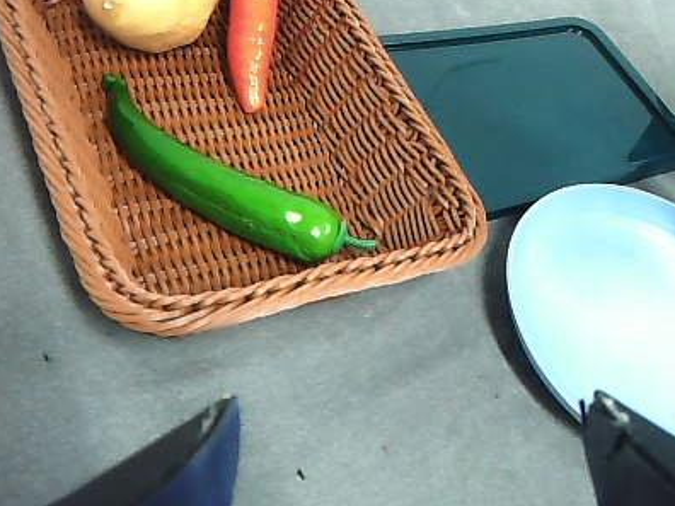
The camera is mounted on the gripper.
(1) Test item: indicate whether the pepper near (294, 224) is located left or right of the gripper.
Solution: left
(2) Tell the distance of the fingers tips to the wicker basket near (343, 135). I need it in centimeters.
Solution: 34.2 cm
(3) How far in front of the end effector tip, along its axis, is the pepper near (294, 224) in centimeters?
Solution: 24.1 cm
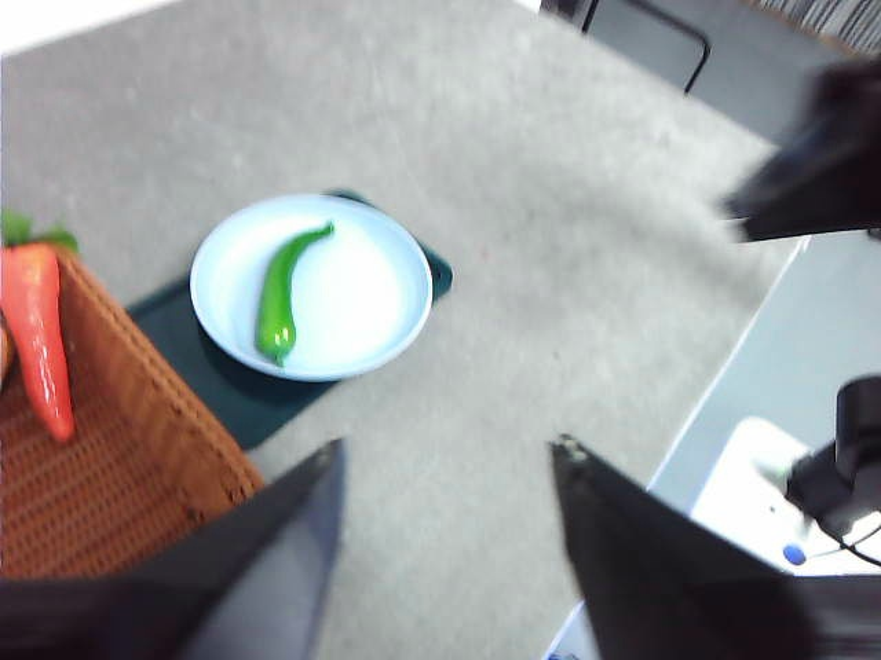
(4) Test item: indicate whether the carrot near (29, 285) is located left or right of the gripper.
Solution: left
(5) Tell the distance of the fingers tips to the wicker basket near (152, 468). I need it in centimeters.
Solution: 37.6 cm
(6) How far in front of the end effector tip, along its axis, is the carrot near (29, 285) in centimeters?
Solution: 30.6 cm
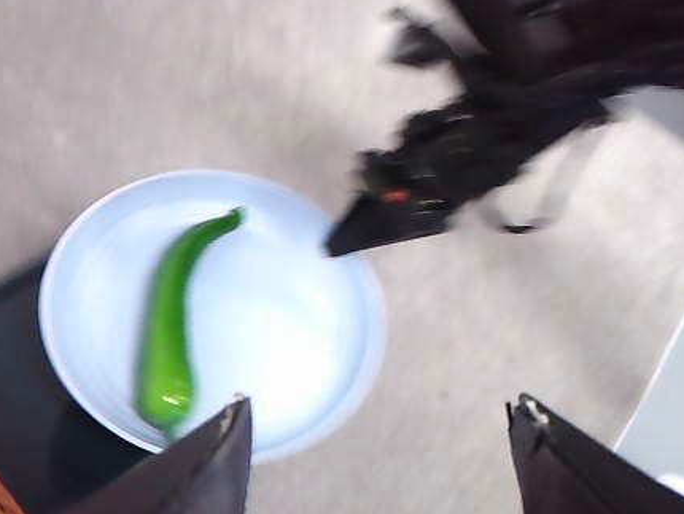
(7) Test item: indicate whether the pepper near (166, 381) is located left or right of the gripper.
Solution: left
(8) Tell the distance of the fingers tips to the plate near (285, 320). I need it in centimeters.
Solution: 41.8 cm
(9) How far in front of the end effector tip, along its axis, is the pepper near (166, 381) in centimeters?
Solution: 28.8 cm
